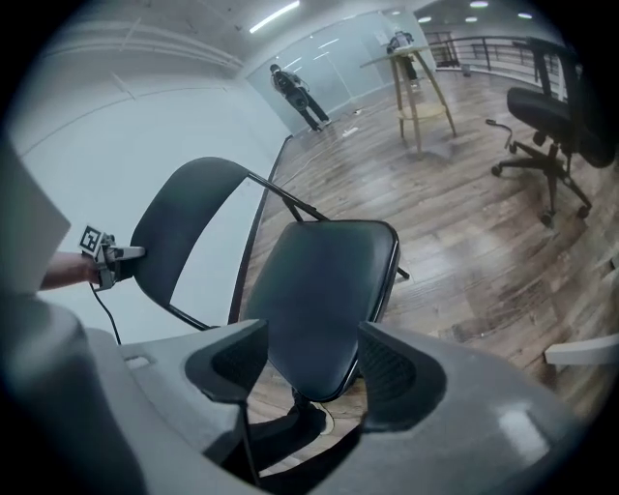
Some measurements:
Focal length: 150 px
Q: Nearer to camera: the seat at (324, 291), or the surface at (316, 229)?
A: The seat at (324, 291)
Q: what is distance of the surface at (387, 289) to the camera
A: 23.7cm
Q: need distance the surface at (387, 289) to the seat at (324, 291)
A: 12.1cm
